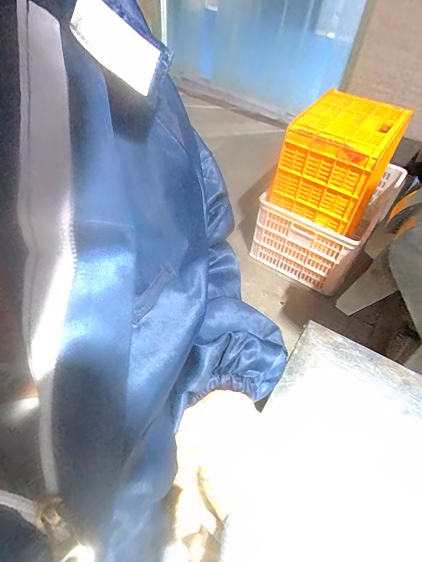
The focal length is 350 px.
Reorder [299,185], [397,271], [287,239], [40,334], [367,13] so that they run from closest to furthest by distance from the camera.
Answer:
[40,334] < [397,271] < [299,185] < [287,239] < [367,13]

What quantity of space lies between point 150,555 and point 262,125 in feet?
9.090

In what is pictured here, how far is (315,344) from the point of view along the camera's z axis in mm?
426

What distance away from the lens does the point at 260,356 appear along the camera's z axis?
0.902 ft

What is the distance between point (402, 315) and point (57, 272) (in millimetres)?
1308

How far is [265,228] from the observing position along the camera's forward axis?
143.4 centimetres

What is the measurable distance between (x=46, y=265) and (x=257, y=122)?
2.837 metres

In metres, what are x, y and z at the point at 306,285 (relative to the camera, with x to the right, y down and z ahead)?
(0.408, 0.019, 1.499)

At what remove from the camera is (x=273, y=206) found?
52.73 inches

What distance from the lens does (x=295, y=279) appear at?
1.529 m

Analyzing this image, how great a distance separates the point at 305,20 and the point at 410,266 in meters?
2.139

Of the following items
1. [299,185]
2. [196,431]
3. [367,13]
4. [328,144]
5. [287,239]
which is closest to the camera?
[196,431]

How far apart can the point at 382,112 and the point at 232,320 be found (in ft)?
4.545

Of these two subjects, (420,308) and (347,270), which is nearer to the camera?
(420,308)

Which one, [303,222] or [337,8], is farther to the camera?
[337,8]

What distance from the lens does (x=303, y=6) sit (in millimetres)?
2157

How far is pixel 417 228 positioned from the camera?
0.709m

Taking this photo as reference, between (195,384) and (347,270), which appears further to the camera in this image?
(347,270)

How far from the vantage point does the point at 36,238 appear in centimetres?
11.2

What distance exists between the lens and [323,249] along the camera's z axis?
1.345 meters

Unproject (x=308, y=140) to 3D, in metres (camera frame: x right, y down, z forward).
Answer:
(0.318, -0.458, 1.150)

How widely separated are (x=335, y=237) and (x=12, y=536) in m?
1.286

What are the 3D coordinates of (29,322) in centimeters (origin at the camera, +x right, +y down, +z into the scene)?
(-6.1, 1.4, 11.4)
